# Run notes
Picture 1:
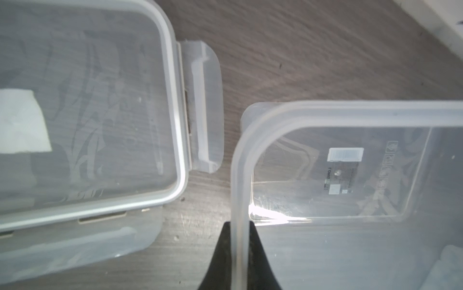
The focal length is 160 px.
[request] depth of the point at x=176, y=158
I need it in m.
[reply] approximately 0.135 m
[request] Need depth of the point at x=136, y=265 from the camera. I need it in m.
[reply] approximately 0.153 m
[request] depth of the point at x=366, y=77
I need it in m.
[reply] approximately 0.171 m
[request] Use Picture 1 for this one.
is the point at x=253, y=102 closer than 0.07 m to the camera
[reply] no
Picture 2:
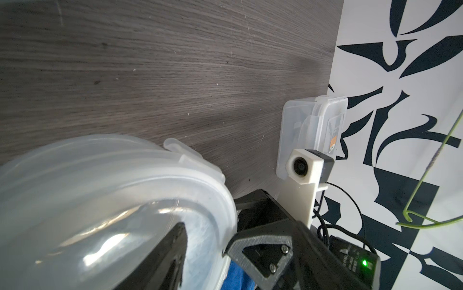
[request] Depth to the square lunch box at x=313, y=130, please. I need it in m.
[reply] approximately 0.266 m
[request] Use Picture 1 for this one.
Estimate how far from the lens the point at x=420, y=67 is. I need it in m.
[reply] approximately 0.189 m
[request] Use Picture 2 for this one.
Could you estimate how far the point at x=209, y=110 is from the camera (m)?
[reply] approximately 0.186 m
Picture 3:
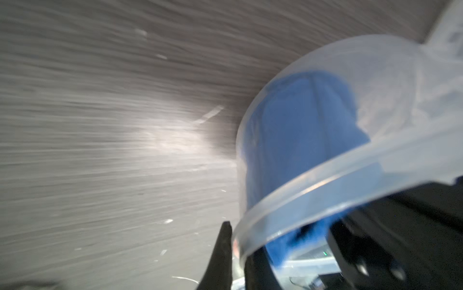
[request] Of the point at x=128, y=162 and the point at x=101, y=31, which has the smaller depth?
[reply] the point at x=101, y=31
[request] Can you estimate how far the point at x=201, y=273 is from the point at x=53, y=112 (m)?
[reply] approximately 0.286 m
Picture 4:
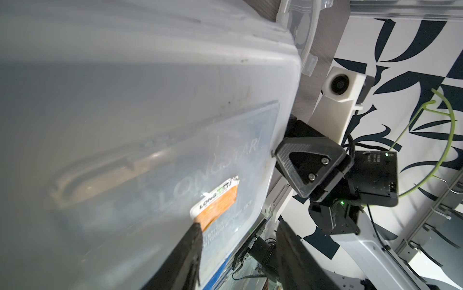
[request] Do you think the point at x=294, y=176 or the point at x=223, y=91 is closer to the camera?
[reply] the point at x=223, y=91
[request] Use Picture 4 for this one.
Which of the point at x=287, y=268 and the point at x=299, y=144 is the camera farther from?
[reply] the point at x=299, y=144
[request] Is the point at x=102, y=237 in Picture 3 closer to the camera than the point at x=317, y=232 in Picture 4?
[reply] yes
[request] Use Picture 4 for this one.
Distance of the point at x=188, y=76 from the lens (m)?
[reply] approximately 0.061 m
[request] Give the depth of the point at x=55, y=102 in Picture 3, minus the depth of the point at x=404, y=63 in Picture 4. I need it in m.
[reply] -0.427 m
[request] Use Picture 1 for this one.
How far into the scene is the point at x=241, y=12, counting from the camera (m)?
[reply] approximately 0.126 m
